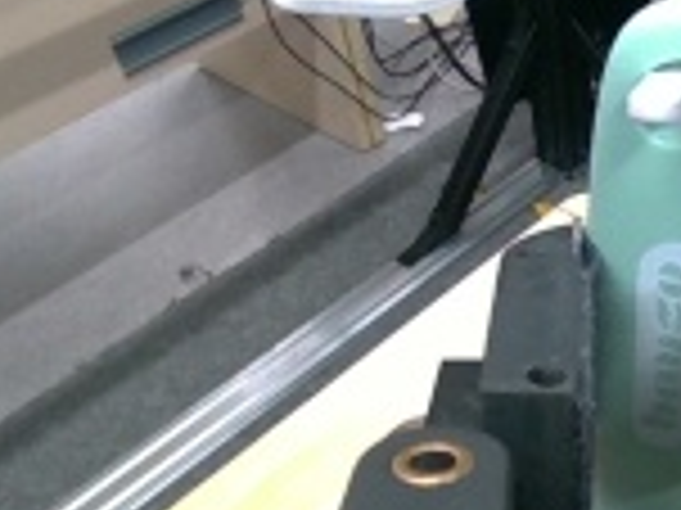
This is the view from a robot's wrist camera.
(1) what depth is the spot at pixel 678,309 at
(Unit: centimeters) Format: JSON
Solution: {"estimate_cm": 10.2}
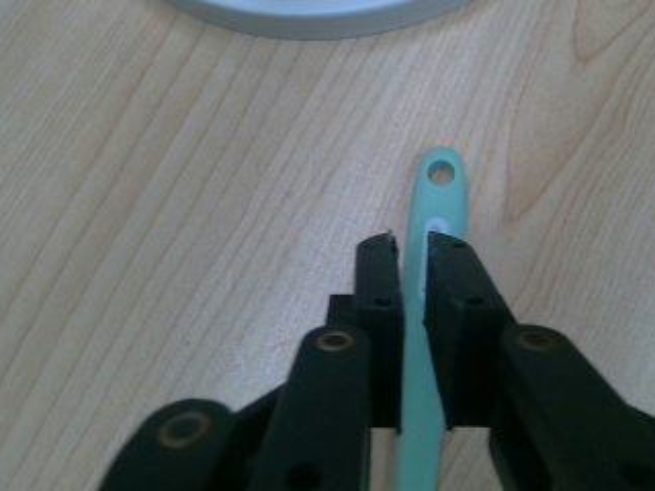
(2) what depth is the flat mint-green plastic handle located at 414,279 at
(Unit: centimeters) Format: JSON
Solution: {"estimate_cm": 10.9}
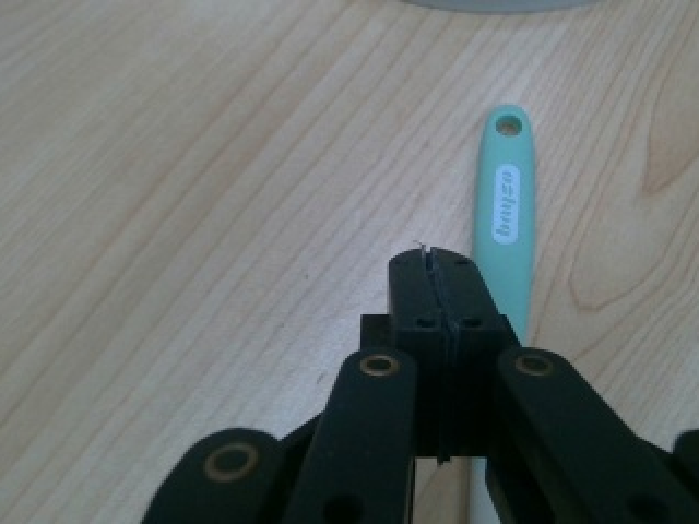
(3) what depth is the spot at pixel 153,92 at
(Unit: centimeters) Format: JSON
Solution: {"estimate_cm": 16.6}
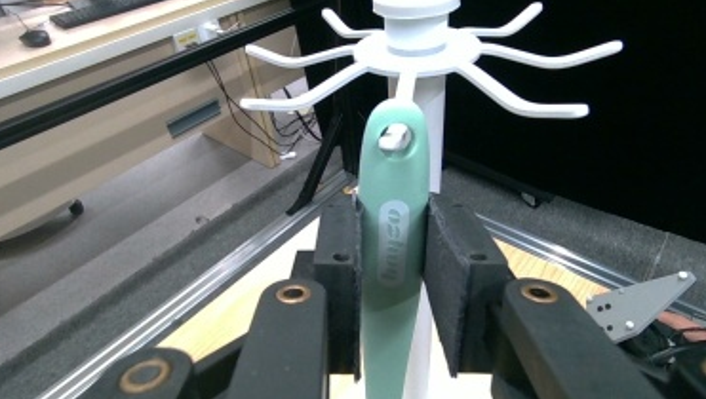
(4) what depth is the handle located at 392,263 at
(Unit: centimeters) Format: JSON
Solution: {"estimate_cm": 11.7}
